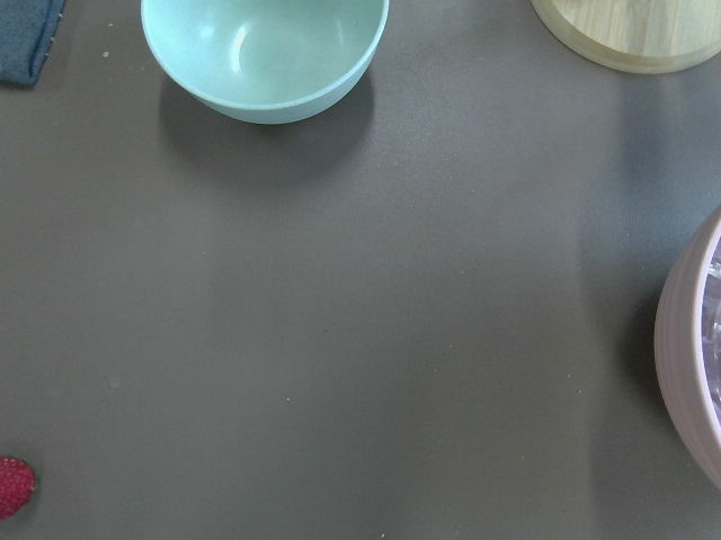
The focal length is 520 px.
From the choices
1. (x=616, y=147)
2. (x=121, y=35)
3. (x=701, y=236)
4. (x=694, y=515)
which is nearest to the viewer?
(x=701, y=236)

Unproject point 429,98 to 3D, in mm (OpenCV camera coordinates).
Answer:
(43, -109, 332)

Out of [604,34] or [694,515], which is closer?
[694,515]

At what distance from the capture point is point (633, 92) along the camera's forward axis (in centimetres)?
33.1

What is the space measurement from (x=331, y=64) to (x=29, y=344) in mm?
249

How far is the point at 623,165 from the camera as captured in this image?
32.1 cm

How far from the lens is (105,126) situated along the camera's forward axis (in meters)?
0.332

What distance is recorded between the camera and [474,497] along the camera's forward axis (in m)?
0.286

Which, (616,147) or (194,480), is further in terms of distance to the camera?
(616,147)

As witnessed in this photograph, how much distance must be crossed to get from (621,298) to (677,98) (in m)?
0.137

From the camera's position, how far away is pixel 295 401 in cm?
29.7

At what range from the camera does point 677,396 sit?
21.6cm

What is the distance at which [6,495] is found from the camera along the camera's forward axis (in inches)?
10.49

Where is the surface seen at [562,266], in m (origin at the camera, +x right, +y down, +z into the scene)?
(0.119, -0.001, 0.310)

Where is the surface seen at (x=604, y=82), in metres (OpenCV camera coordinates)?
(0.155, -0.119, 0.332)

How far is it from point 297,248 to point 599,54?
0.227 metres

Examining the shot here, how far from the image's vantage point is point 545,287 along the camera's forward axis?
0.307 m

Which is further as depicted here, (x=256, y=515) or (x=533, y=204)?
(x=533, y=204)

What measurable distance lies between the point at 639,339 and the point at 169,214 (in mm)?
288

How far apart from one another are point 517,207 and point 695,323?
0.134 metres

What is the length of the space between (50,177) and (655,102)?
384 mm

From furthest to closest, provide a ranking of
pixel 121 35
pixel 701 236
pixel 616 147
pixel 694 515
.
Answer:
1. pixel 121 35
2. pixel 616 147
3. pixel 694 515
4. pixel 701 236

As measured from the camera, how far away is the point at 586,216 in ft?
1.034
